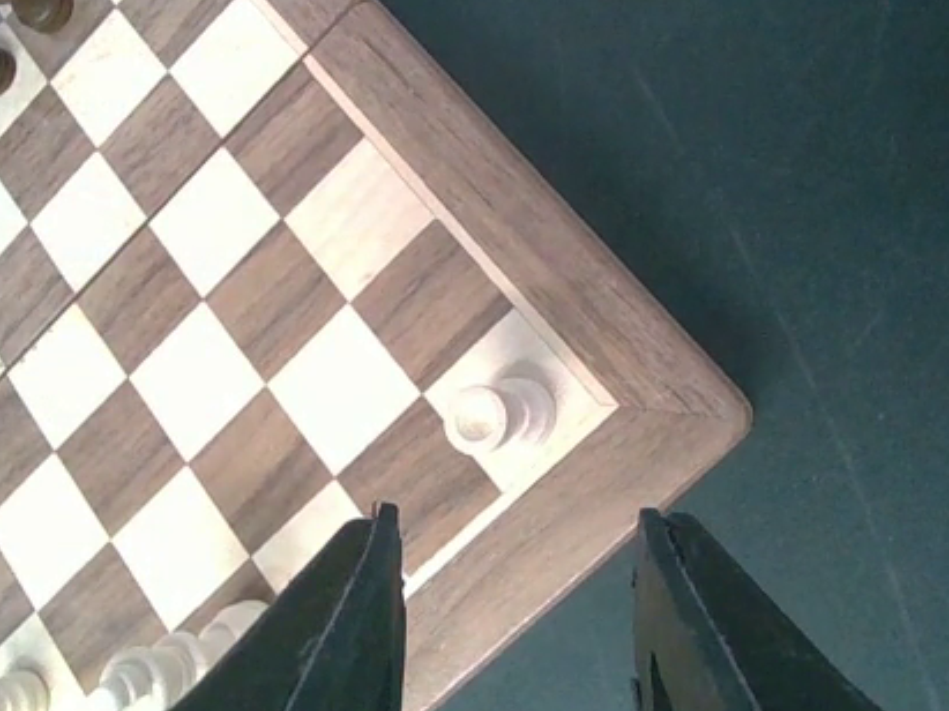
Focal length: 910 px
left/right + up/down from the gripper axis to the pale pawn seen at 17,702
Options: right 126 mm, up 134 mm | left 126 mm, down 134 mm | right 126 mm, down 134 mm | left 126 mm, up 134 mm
left 126 mm, down 134 mm
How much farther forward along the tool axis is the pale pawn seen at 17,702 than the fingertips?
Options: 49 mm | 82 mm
82 mm
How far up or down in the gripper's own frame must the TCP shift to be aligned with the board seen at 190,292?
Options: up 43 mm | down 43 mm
down 43 mm
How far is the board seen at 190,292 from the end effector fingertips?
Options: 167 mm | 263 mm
167 mm
